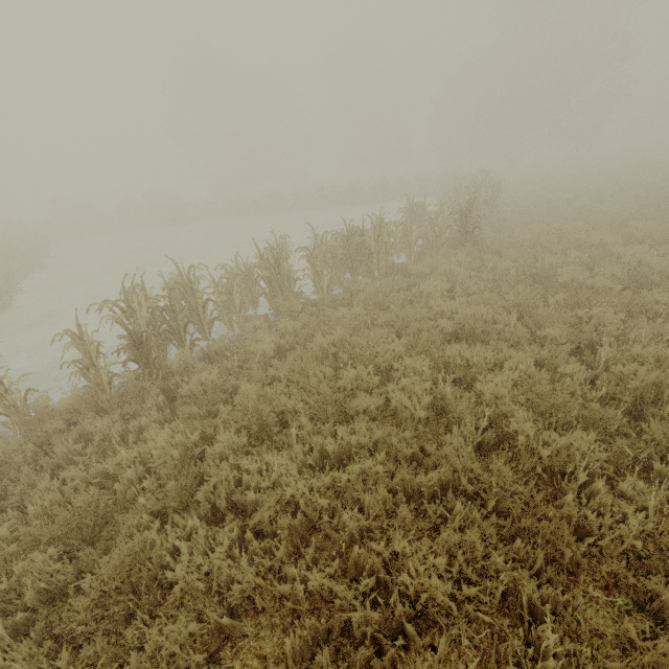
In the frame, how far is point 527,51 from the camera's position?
32938 millimetres

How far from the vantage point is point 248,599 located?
2.88 meters

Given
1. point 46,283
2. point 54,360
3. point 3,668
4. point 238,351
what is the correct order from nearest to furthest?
point 3,668
point 238,351
point 54,360
point 46,283

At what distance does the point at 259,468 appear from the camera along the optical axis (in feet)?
13.2

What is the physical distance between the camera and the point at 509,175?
31250 mm

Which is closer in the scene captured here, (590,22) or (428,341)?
(428,341)

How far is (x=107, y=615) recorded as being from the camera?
111 inches

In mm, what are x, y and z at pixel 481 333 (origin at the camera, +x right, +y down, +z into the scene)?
(2605, -9, 5934)

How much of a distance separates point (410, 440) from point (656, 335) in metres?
4.84

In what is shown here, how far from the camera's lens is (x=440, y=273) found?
895cm

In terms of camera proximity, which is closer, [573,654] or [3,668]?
[573,654]

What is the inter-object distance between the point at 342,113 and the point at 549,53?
105ft

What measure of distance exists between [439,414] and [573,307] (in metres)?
3.66

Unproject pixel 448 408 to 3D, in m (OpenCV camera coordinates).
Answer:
(1.54, 0.99, 4.50)

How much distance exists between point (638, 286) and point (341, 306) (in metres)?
6.18

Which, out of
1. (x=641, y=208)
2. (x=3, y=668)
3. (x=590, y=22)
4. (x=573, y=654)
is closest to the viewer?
(x=573, y=654)

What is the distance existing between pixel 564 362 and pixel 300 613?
15.7ft

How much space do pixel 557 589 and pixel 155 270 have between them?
18.9 metres

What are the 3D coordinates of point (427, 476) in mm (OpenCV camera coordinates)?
(963, 1475, 3482)

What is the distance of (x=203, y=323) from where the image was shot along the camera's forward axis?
770 centimetres

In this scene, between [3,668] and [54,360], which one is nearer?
[3,668]

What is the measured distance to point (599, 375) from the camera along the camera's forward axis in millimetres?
4996
